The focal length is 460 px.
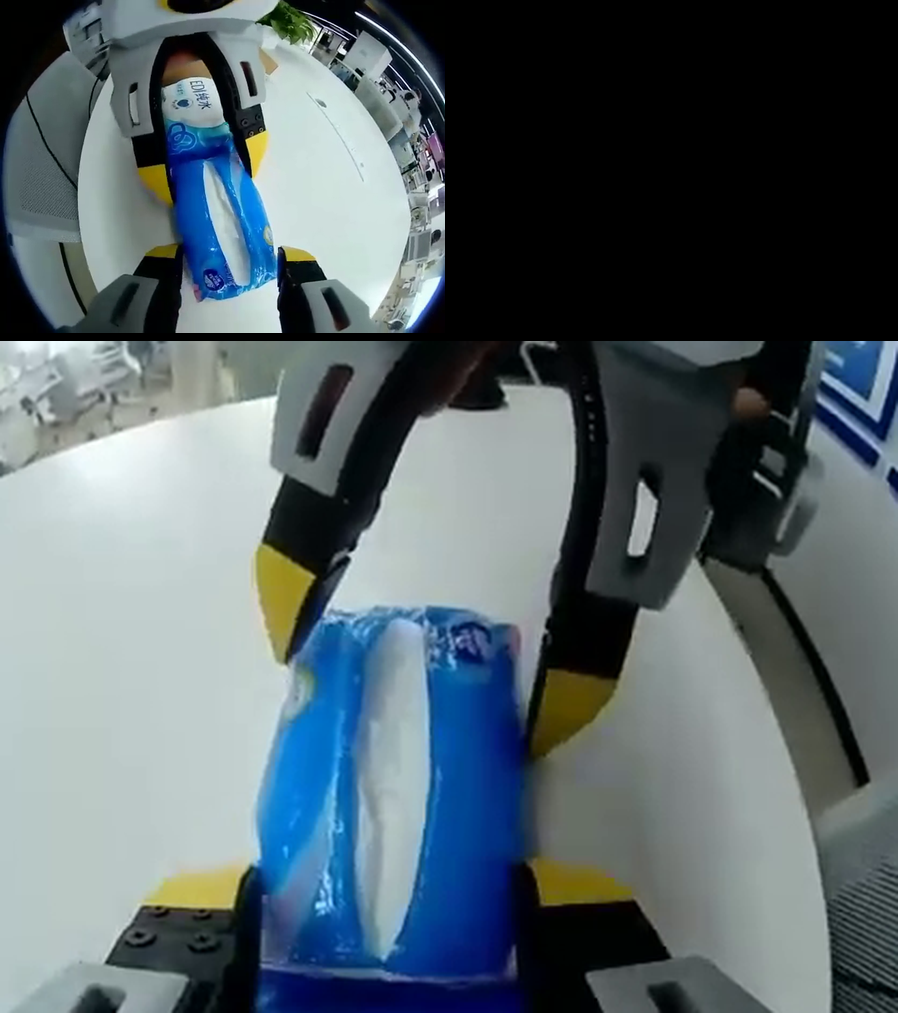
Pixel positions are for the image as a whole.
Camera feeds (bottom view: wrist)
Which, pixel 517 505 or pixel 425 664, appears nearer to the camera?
pixel 425 664

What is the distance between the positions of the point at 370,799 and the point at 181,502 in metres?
0.322

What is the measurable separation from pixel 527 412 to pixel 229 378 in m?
2.001

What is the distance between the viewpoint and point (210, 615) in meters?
0.236

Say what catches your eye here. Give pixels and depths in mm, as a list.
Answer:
- white desk (14, 714): 185 mm

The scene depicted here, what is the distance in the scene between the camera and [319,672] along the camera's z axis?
14.7 centimetres

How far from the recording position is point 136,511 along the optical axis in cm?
30.5

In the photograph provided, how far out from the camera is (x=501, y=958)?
0.337 ft

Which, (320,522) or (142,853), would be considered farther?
(142,853)

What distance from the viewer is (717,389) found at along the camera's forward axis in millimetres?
68

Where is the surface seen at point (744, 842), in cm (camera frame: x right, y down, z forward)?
(14.6, 7.8, 17.6)

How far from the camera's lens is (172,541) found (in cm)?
27.8

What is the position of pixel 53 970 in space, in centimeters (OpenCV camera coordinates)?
(-17.0, 13.8, 11.2)

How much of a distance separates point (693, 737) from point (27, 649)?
41.6 cm

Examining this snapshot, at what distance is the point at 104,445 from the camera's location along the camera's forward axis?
1.344 ft

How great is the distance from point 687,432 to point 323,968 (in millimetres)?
152

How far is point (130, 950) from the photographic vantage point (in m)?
0.054

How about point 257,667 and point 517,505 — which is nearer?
point 257,667
